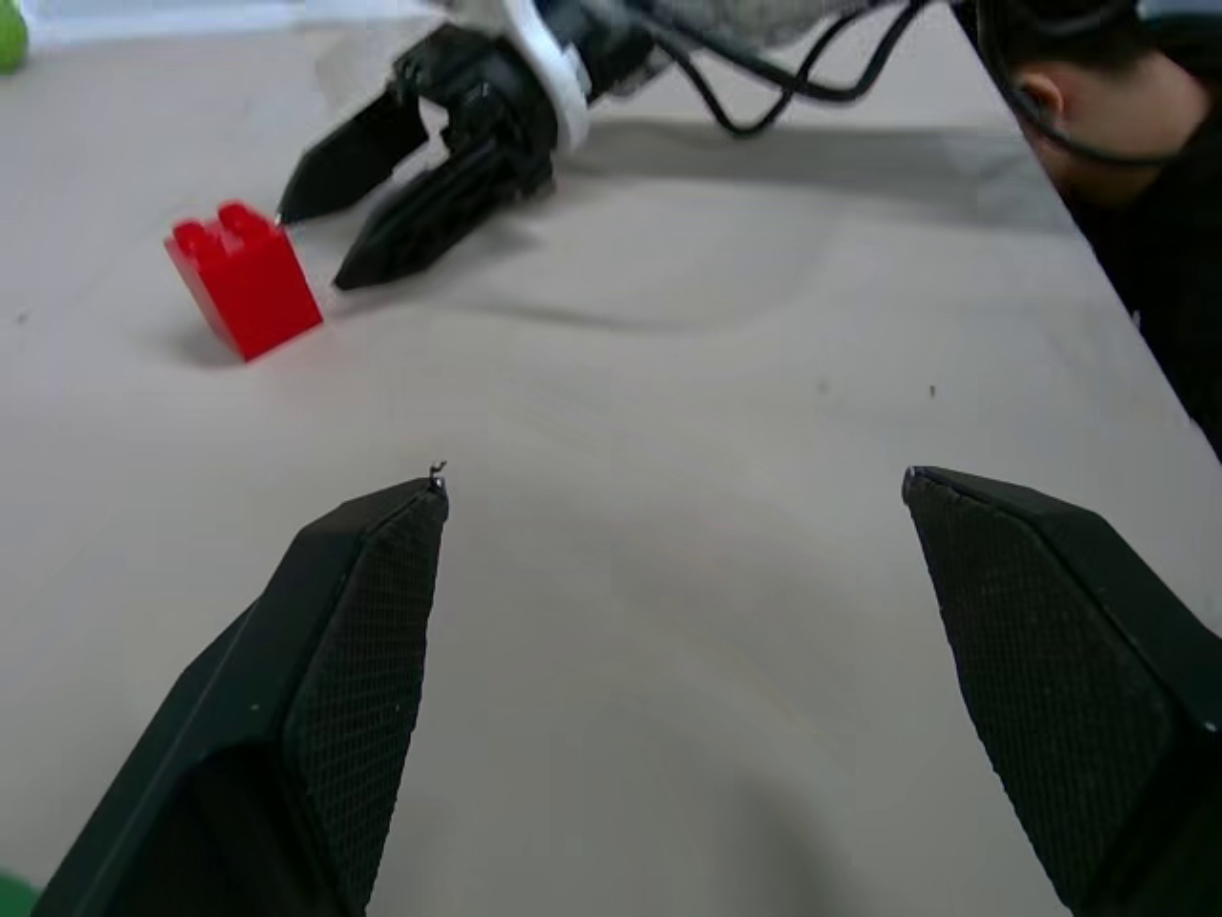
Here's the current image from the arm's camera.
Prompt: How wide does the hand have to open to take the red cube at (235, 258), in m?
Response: Roughly 0.035 m.

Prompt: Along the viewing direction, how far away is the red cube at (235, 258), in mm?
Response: Roughly 237 mm.

